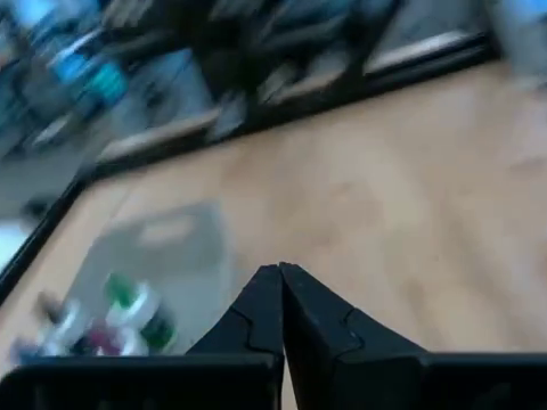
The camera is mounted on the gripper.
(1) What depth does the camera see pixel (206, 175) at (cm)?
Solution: 56.8 centimetres
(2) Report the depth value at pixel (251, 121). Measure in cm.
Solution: 63.9 centimetres
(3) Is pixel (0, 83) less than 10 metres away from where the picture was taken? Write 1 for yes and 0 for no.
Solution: 1
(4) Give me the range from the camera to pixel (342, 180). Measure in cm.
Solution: 45.1 centimetres
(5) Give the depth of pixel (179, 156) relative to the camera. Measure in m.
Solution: 0.660 metres
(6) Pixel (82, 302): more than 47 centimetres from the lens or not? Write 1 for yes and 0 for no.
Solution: 0
